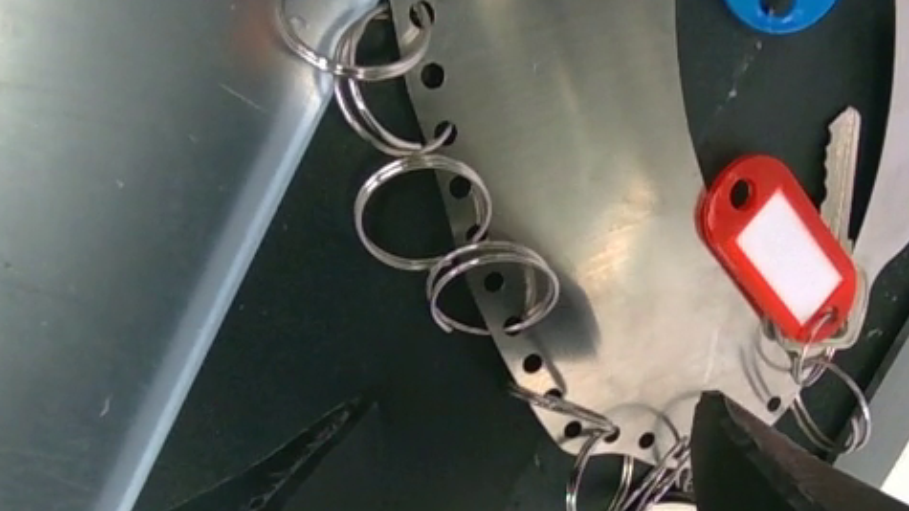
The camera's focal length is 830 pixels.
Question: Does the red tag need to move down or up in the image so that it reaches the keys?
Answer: up

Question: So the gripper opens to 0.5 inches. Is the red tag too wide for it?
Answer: yes

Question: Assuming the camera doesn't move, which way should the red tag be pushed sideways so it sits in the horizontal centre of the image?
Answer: left

